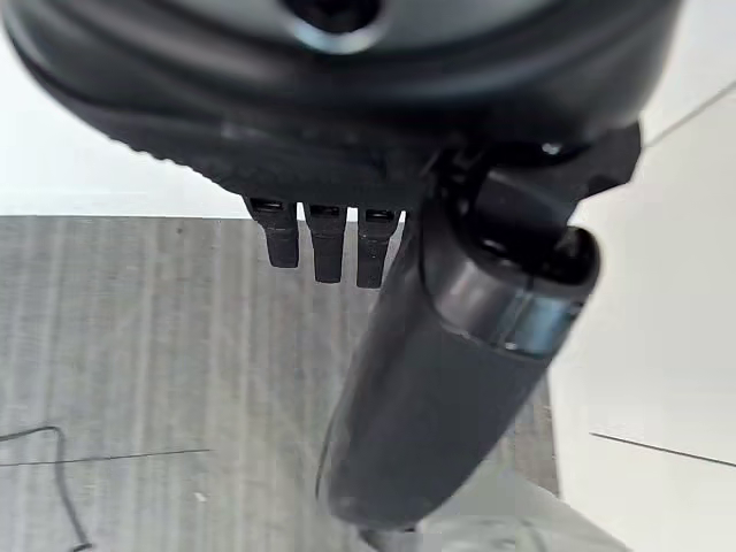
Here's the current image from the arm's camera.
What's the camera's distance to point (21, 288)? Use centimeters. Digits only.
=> 68.0
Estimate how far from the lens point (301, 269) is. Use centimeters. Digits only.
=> 72.4
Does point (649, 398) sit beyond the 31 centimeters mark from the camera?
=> Yep.
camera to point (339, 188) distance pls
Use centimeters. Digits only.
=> 6.9
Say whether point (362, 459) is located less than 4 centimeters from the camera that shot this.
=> Nope.
